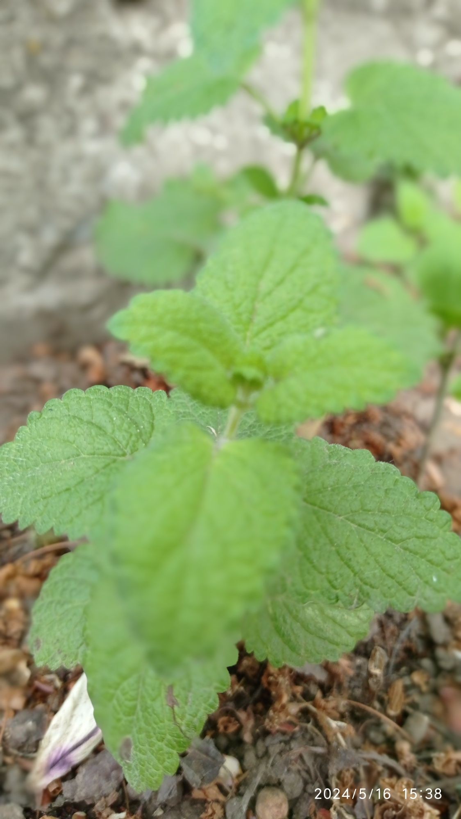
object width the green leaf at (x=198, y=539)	0.042 m
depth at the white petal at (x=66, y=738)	0.208 m
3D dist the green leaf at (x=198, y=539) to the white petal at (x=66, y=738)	0.083 m
